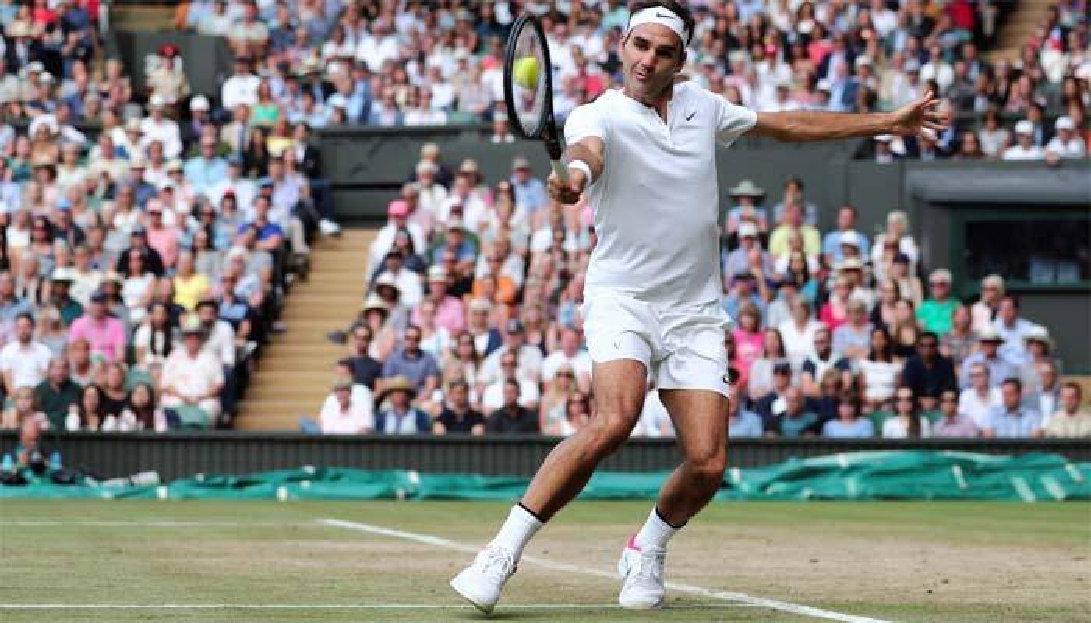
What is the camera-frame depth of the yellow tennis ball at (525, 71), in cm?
832.0
